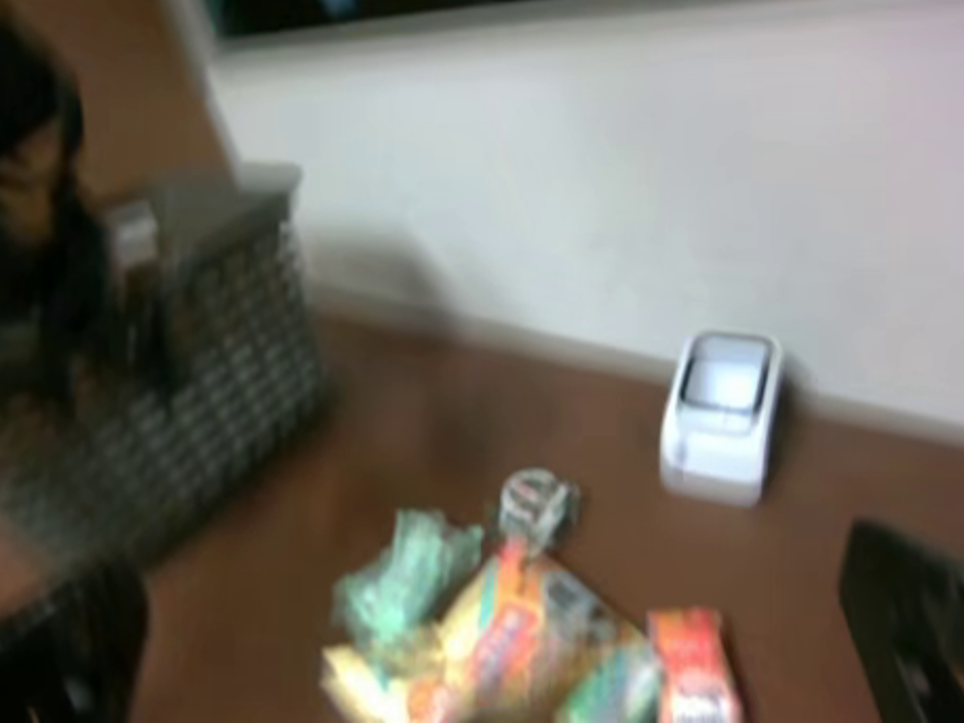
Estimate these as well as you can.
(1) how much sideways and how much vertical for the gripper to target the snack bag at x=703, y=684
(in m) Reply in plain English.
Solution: To face the snack bag at x=703, y=684 head-on, the hand should translate 0.145m to the right and 0.311m down.
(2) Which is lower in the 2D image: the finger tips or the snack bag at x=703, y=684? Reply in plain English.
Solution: The snack bag at x=703, y=684 is lower in the 2D image.
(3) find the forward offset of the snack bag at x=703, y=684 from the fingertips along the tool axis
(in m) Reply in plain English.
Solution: In the gripper's forward direction, the gap from the tips to the snack bag at x=703, y=684 measures 0.235m.
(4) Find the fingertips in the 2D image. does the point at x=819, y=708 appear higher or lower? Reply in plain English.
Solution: In the 2D image, the point at x=819, y=708 appears lower than the fingertips.
